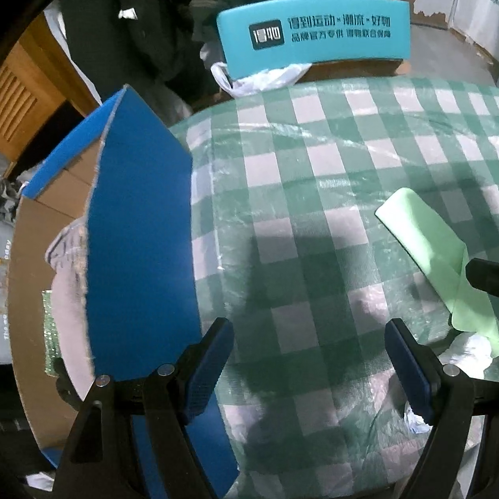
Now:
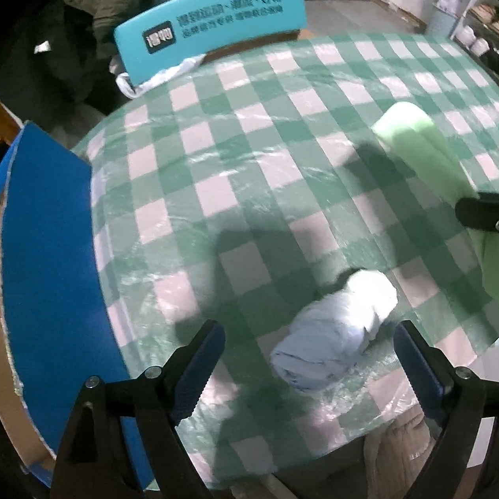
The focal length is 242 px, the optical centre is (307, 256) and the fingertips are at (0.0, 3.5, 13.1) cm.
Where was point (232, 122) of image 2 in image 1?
[362, 153]
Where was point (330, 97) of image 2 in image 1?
[449, 149]
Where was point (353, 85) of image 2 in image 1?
[468, 140]
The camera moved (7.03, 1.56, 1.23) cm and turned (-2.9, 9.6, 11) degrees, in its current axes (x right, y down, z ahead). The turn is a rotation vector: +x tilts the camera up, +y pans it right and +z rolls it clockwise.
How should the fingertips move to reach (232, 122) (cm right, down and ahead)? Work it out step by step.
Same point in image 1: (362, 153)
Lens distortion: too large to triangulate
Depth ≈ 20.3 cm
Right of the camera ≈ -7.3 cm
Down from the camera ≈ -13.1 cm
From the fingertips = (right, down, depth) - fingertips = (-7.3, -13.1, 20.3) - (0.0, 3.5, 13.1) = (-7.3, -16.6, 7.2) cm
Between the fingers? no
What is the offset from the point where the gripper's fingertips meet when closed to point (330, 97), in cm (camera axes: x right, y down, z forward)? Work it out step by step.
Same point in image 1: (449, 149)
Lens distortion: too large to triangulate
Depth ≈ 21.9 cm
Right of the camera ≈ 2.4 cm
Down from the camera ≈ -17.0 cm
From the fingertips = (right, down, depth) - fingertips = (2.4, -17.0, 21.9) - (0.0, 3.5, 13.1) = (2.4, -20.5, 8.8) cm
Between the fingers? no
